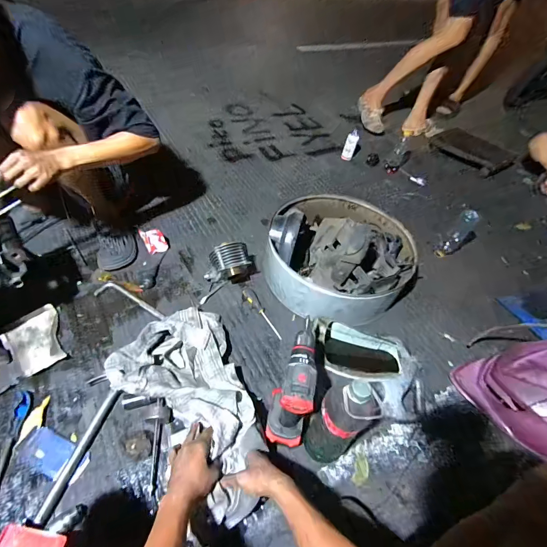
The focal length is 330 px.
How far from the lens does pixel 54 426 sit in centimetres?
66.5

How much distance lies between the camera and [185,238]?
1.096m

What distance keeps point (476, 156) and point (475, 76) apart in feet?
2.445

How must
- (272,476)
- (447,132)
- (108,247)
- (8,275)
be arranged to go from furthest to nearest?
(447,132) > (108,247) > (8,275) > (272,476)

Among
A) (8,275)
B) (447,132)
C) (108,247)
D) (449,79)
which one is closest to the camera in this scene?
(8,275)

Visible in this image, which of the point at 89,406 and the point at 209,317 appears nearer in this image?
the point at 89,406

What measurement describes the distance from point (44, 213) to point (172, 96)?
1.144m

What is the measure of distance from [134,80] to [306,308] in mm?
1655

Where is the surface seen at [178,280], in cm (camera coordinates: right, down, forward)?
(-30.0, 2.2, 97.9)

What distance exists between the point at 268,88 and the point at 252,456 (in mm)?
2073

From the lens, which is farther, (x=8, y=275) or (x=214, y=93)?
(x=214, y=93)

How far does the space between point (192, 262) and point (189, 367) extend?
36.2 cm

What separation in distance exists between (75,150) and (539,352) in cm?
116.7

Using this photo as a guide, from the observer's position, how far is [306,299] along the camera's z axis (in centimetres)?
87.1

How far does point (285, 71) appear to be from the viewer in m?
2.084

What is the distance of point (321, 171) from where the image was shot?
1549 millimetres

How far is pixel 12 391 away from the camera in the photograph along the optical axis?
27.52 inches

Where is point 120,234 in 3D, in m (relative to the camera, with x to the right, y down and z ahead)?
(-0.498, -0.125, 1.003)

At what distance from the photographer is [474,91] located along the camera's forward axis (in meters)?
2.144

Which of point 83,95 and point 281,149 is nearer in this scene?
point 83,95

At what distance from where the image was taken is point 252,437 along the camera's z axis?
0.643 meters

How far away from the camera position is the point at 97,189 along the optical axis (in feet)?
3.010

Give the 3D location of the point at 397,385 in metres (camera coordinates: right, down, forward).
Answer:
(0.269, 0.251, 0.757)
